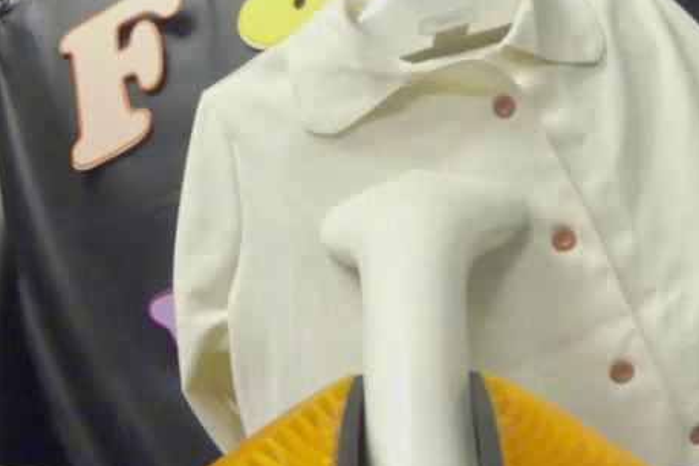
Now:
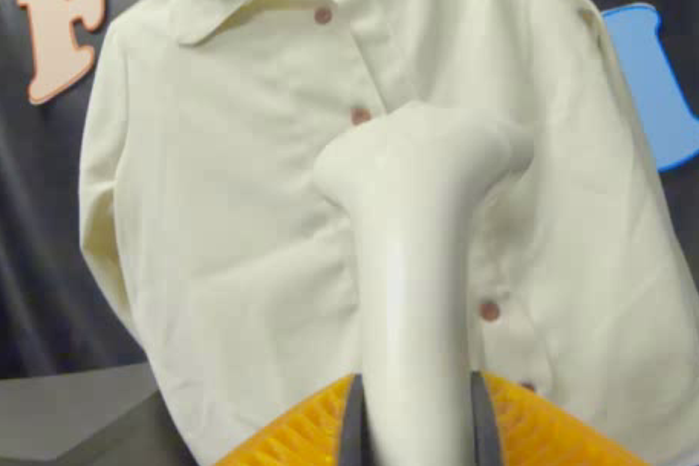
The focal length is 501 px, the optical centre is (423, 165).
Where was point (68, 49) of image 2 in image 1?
[119, 110]
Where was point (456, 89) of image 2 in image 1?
[663, 200]
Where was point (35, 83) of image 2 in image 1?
[80, 145]
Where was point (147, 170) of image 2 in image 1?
[274, 299]
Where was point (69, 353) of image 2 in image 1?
[113, 436]
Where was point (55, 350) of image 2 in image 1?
[98, 433]
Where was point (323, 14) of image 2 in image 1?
[504, 104]
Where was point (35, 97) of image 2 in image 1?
[80, 161]
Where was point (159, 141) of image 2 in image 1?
[293, 263]
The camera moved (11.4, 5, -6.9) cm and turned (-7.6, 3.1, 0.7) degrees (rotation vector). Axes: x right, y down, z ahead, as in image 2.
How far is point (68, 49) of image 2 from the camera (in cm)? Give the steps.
In image 1: (119, 110)
Lens distortion: too large to triangulate
Estimated depth ≈ 69.5 cm
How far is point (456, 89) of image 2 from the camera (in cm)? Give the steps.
In image 1: (663, 200)
Lens distortion: too large to triangulate
Estimated depth ≈ 37.5 cm
